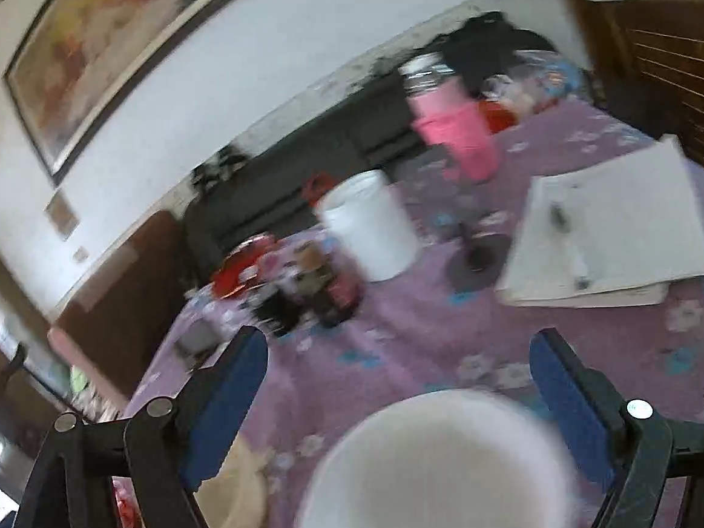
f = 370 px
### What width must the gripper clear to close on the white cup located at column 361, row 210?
About 8.3 centimeters.

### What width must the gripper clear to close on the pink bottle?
About 8.7 centimeters.

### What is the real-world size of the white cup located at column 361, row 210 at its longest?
About 12.9 centimeters.

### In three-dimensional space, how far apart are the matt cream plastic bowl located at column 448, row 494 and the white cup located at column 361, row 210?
About 28.9 centimeters.

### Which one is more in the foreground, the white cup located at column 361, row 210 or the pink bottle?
The white cup.

